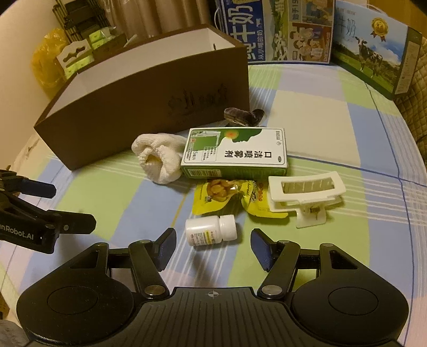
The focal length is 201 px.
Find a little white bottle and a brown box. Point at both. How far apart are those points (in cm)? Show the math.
Little white bottle: pixel (211, 230), depth ≈ 18.2 cm
Brown box: pixel (150, 107), depth ≈ 25.8 cm
Offset in the image plane ≈ 17.6 cm
Depth offset = 25.8 - 18.2 = 7.6 cm
Straight-line distance = √(offset in the image plane² + depth offset²) = √(17.6² + 7.6²) = 19.2 cm
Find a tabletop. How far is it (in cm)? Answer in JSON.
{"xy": [320, 112], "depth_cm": 29.5}
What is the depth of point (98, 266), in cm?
6.4
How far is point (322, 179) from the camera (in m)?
0.194
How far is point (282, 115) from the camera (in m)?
0.302
